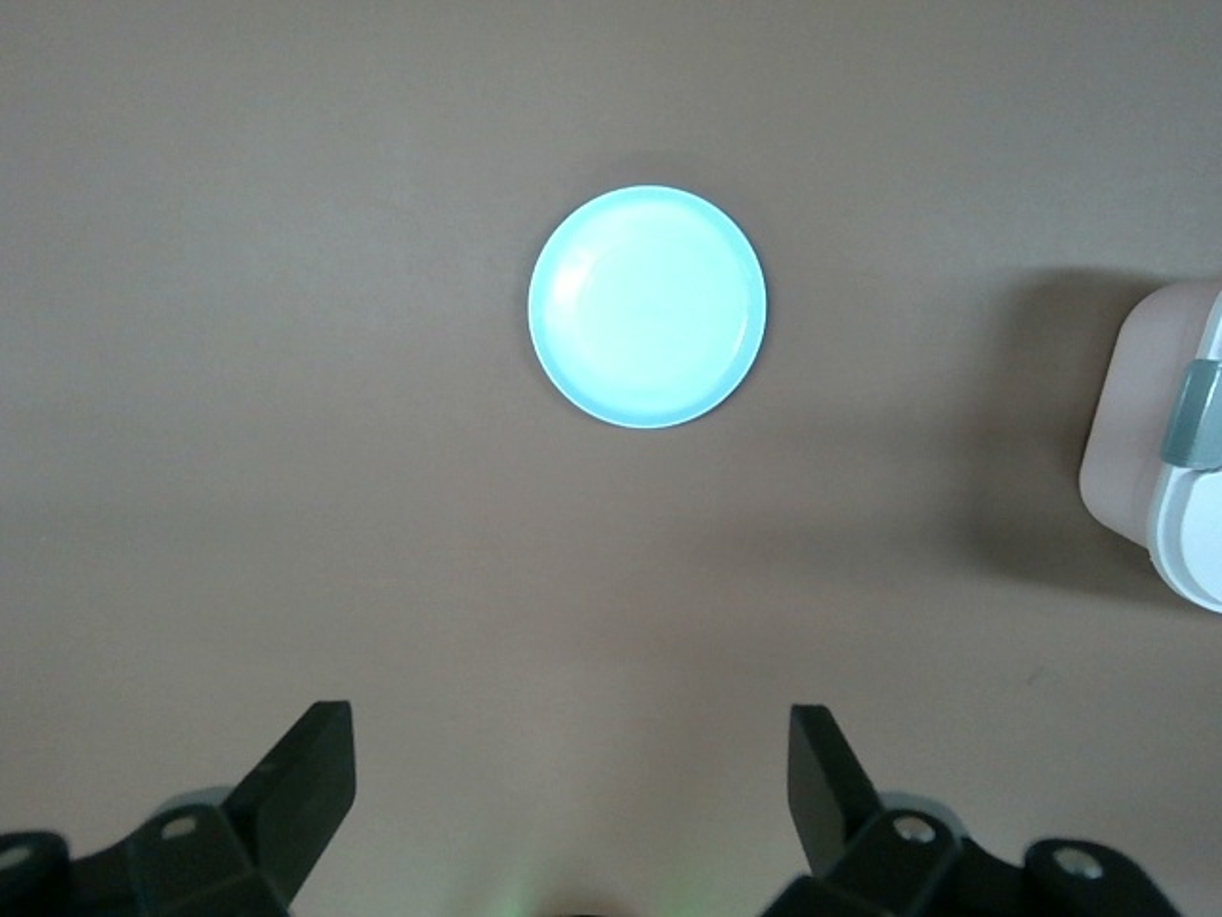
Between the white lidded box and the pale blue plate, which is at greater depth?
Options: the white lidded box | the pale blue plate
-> the pale blue plate
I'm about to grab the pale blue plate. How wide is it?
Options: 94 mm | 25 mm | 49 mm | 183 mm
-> 183 mm
